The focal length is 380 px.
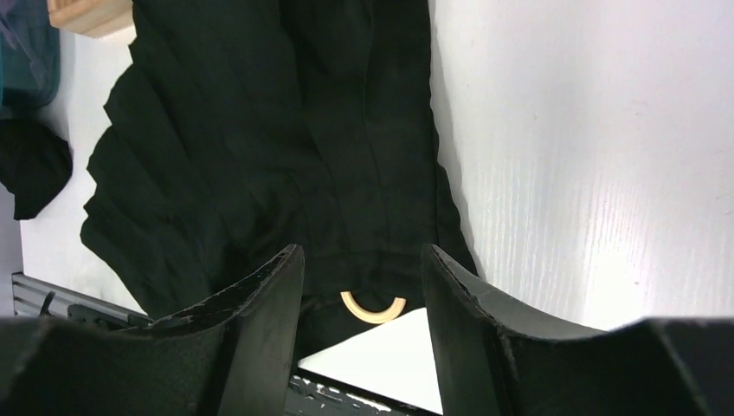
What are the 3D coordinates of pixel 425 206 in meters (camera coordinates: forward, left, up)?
(0.302, -0.049, 0.002)

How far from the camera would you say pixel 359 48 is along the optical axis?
302 millimetres

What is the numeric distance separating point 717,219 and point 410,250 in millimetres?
201

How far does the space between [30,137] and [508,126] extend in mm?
642

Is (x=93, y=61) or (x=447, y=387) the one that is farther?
(x=93, y=61)

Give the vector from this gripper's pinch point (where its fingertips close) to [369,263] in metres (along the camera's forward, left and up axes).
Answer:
(0.187, -0.005, -0.031)

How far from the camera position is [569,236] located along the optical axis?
268mm

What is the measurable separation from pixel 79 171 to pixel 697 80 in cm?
71.8

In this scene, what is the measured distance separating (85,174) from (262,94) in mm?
389

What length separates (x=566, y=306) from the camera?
0.892ft

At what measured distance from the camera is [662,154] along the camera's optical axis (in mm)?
239

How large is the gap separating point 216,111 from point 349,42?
0.160 metres

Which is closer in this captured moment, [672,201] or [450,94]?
[672,201]

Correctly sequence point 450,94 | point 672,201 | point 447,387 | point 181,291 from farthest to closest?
1. point 181,291
2. point 450,94
3. point 672,201
4. point 447,387

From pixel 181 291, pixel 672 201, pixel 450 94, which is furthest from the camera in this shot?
pixel 181 291

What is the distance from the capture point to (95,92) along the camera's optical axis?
1.714ft

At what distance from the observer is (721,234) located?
229 millimetres

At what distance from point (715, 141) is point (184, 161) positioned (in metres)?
0.443

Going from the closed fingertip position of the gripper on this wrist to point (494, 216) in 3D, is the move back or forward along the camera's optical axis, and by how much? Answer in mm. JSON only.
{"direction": "forward", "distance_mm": 141}

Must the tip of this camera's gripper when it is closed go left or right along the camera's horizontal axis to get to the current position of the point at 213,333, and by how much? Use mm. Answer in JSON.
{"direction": "left", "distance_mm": 25}

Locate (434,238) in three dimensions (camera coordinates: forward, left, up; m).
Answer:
(0.304, -0.056, -0.024)

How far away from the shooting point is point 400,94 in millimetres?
294

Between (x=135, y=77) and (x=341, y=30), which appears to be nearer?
(x=341, y=30)

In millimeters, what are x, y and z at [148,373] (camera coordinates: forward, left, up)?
(49, 29, -22)

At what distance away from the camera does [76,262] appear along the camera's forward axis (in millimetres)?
587

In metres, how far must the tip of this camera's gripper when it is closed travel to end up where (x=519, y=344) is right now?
0.098

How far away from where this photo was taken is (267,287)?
0.097m
